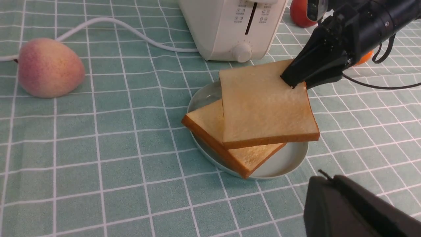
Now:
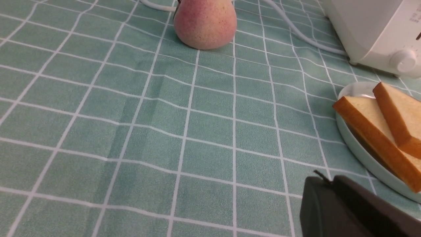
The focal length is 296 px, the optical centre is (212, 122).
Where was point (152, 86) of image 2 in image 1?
[14, 156]
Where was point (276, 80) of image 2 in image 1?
[135, 105]
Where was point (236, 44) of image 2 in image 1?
[93, 75]
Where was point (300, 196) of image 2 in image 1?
[160, 211]
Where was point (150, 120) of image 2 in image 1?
[18, 195]
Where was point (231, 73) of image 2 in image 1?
[92, 112]
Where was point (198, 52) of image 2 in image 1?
[55, 99]
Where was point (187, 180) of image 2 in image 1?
out of view
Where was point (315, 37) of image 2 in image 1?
[172, 39]
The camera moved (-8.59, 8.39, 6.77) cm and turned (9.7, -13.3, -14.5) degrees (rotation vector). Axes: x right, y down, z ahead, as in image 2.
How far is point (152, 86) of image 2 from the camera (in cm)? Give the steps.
Match in image 1: (14, 156)
Lens distortion: small
Corrected for the turn = (14, 156) rotated by (-9.7, 13.3, 14.5) degrees = (91, 162)
Parallax in y = 162 - 86 = 76 px
Pixels from centre = 162 - 122 = 40 px
Depth = (focal length · move down - pixels from centre · move ahead) / parallax = (296 · 8.39 - 40 · 6.77) / 76 = (2483.44 - 270.8) / 76 = 2212.64 / 76 = 29.1 cm
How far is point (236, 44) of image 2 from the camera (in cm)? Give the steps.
Match in image 1: (93, 75)
Lens distortion: small
Corrected for the turn = (93, 75) rotated by (-9.7, 13.3, 14.5) degrees = (176, 109)
Parallax in y = 109 - 44 = 65 px
Pixels from centre = 109 - 122 = -13 px
Depth = (focal length · move down - pixels from centre · move ahead) / parallax = (296 · 8.39 - (-13) · 6.77) / 65 = (2483.44 - (-88.01)) / 65 = 2571.45 / 65 = 39.6 cm
